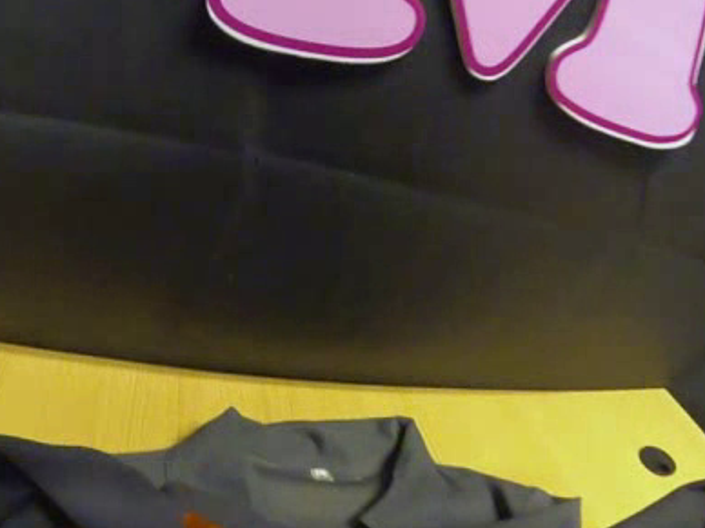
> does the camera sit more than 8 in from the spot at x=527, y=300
yep
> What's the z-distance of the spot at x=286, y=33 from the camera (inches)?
11.3 in
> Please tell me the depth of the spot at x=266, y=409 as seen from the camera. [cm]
47.1 cm
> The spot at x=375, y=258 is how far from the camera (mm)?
410 mm
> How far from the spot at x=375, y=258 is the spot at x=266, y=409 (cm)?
17.6 cm
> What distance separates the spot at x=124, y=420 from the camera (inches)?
16.0 in
